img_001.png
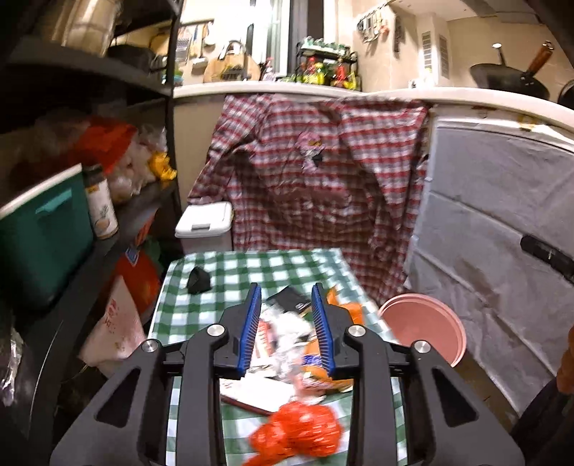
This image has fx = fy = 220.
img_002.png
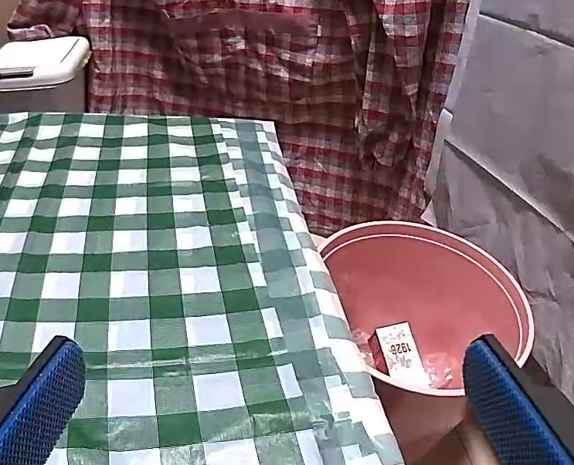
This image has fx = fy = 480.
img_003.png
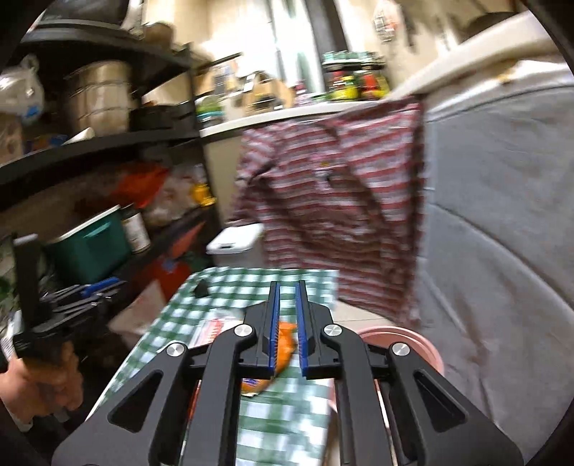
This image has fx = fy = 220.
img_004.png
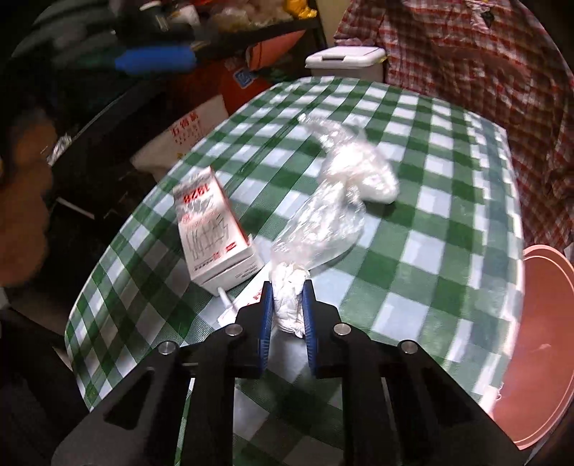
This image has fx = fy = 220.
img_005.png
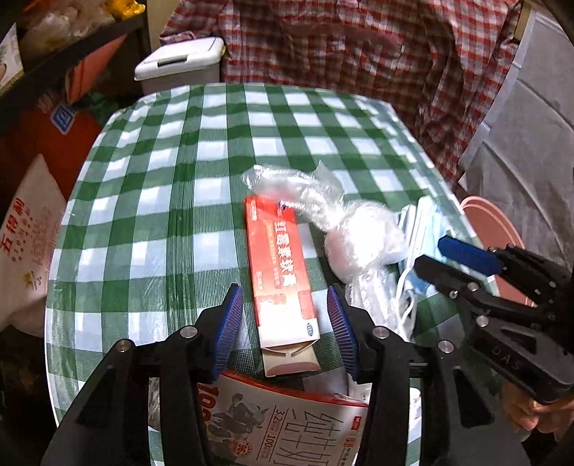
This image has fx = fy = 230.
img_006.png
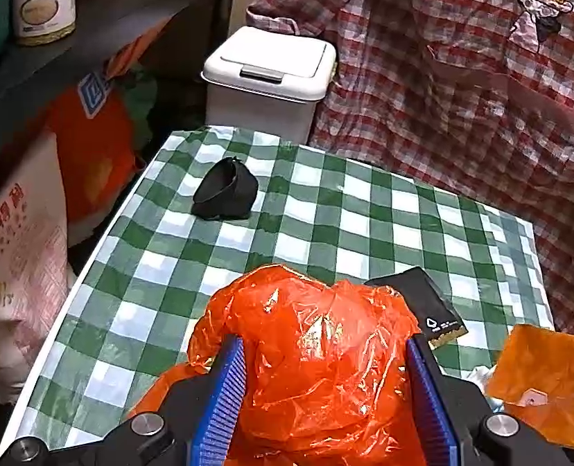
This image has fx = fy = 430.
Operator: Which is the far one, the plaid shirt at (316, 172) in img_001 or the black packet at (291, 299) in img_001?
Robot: The plaid shirt
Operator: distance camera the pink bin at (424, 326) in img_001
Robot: 50.3 cm
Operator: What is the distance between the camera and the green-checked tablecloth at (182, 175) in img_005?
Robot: 19.7 cm
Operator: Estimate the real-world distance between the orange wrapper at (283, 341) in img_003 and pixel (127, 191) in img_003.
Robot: 65.1 cm
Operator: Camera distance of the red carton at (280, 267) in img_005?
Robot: 13.7 cm
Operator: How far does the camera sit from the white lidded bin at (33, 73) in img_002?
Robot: 67.7 cm
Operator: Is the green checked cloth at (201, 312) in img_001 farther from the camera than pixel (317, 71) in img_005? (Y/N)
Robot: N
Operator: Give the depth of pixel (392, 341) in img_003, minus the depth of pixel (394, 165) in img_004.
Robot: 22.4 cm
